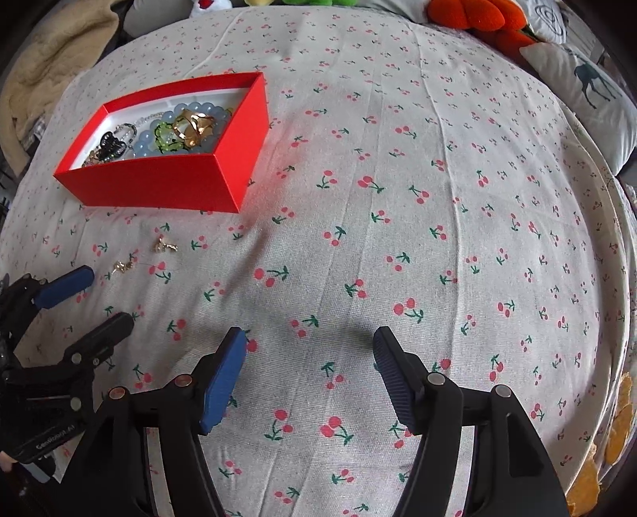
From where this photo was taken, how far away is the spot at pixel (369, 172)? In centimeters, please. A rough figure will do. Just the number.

16

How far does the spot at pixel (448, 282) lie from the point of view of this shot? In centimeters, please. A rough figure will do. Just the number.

13

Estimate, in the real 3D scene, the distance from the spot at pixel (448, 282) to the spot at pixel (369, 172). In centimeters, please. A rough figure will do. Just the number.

9

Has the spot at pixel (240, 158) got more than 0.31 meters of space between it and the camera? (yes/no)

no

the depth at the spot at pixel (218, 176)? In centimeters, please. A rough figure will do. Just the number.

12

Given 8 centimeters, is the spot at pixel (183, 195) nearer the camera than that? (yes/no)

no

